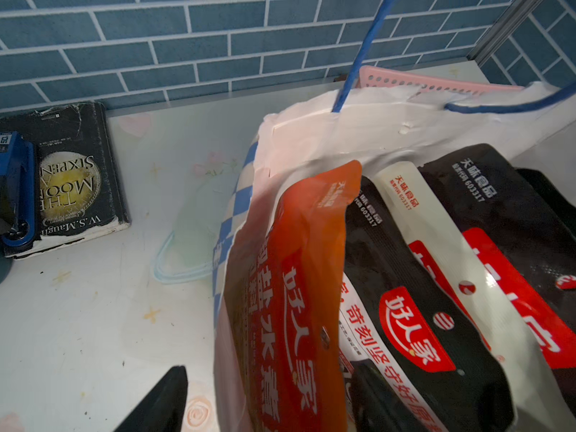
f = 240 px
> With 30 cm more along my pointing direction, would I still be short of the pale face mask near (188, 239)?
no
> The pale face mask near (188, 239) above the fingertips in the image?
Yes.
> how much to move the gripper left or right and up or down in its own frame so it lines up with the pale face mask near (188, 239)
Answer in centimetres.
The sideways and vertical offset from the gripper's axis to the pale face mask near (188, 239) is 12.1 cm left and 8.8 cm down.
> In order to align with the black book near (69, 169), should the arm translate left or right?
Left, as far as I can tell.
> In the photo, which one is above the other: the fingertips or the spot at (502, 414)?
The fingertips appear above the spot at (502, 414) in the photo.
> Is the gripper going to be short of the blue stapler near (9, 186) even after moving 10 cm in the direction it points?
yes
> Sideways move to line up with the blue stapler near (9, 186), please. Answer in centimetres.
Roughly 32.2 cm left.
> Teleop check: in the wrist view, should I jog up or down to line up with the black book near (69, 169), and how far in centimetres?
I'd say 0.4 cm up.
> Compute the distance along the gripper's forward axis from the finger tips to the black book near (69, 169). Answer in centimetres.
Roughly 30.0 cm ahead of the tips.
